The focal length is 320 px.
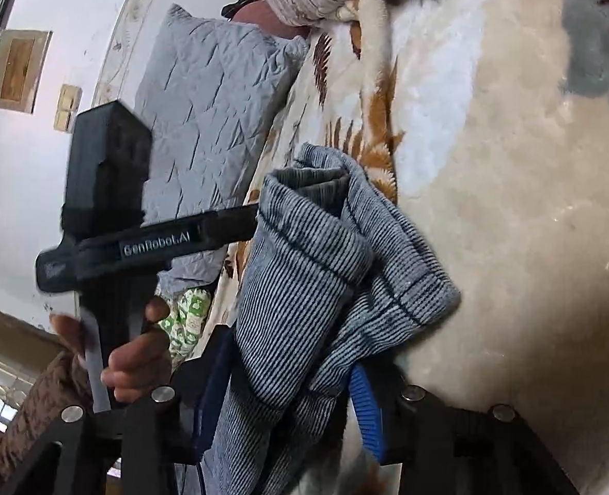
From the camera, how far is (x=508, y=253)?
0.072 m

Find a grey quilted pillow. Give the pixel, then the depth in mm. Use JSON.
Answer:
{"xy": [208, 103], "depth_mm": 563}

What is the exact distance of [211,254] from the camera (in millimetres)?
674

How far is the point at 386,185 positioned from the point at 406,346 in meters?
0.065

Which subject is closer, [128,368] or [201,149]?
[128,368]

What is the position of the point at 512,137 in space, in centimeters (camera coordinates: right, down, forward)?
(6.1, -3.2, 7.4)

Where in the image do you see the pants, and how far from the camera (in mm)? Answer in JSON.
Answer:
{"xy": [306, 288], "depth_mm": 95}

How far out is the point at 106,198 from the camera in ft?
0.458

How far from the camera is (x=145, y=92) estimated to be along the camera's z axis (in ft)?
1.922

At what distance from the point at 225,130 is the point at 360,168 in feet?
1.662

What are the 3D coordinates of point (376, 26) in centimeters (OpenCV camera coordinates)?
(4.6, -13.4, 15.6)

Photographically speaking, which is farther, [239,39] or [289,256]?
[239,39]

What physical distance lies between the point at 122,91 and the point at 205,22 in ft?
1.535

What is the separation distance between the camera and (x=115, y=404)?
157 mm

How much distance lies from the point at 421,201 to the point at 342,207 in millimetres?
33

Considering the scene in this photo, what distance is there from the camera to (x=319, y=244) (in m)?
0.094

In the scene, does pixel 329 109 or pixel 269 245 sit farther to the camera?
pixel 329 109

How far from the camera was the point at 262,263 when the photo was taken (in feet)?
0.349

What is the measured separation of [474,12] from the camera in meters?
0.087
